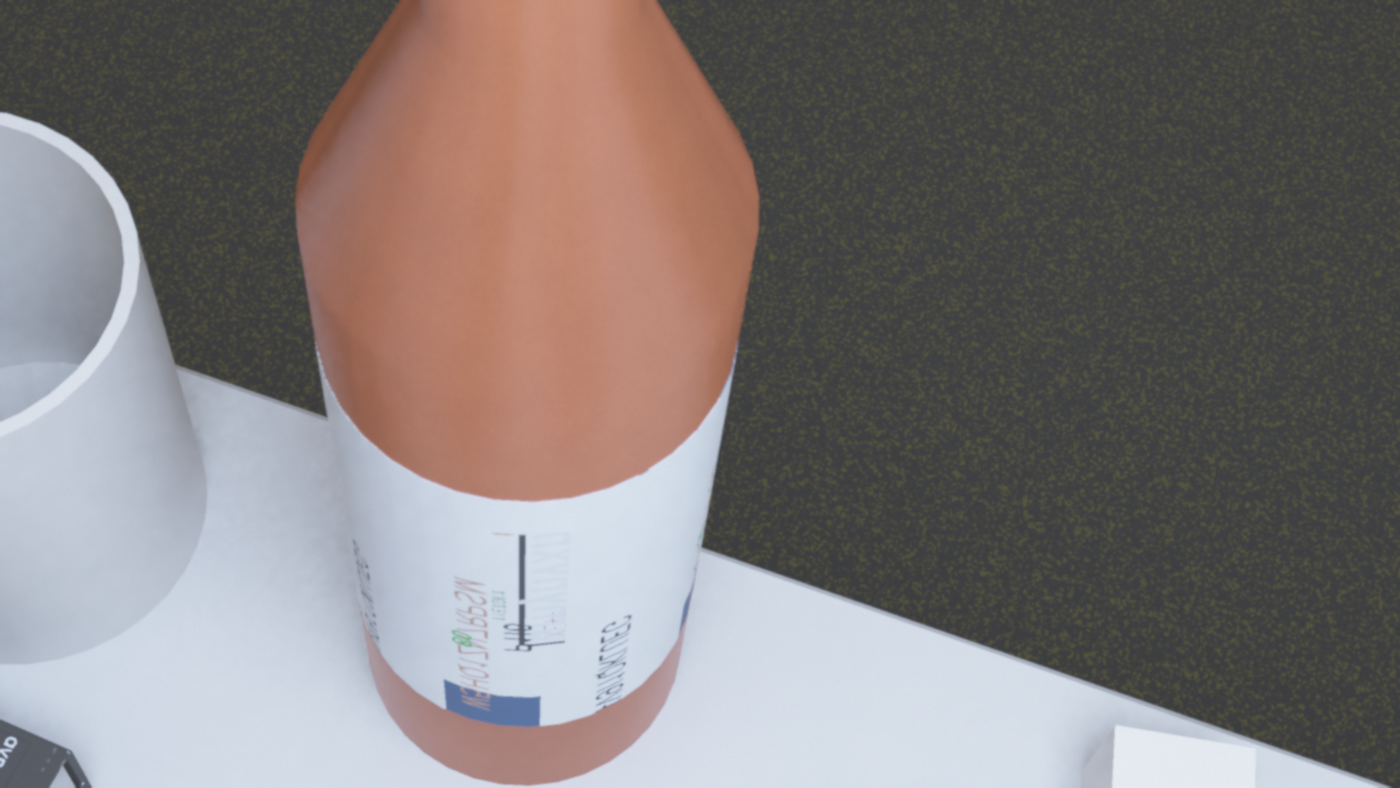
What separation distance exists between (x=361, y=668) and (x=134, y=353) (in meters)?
0.11

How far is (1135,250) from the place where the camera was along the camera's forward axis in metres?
1.50

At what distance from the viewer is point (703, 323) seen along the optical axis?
327 mm

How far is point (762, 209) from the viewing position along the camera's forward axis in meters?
1.50

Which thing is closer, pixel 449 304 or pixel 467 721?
pixel 449 304

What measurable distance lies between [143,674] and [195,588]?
0.080ft

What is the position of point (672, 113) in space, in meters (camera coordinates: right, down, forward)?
(-0.004, -0.042, 0.305)

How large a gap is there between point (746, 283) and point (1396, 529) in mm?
1172

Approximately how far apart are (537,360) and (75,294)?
21.5 cm

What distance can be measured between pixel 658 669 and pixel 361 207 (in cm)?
17.7

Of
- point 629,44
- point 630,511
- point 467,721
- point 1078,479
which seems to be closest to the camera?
point 629,44

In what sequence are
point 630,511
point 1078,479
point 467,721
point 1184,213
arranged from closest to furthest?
point 630,511, point 467,721, point 1078,479, point 1184,213

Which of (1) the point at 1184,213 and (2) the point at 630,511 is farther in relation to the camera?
(1) the point at 1184,213

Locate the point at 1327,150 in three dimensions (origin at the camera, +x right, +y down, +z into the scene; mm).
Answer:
(478, -185, 1565)

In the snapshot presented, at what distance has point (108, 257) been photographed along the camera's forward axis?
462mm

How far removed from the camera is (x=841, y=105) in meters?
1.55

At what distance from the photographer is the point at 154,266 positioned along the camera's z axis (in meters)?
1.43

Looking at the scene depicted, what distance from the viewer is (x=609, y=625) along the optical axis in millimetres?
409

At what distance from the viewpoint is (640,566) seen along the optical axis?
392mm

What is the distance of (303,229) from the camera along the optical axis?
32.9 centimetres

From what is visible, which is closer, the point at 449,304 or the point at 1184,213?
the point at 449,304

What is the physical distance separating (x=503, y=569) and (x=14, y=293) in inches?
7.22

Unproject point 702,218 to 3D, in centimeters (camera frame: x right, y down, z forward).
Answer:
(0.0, -2.7, 31.8)
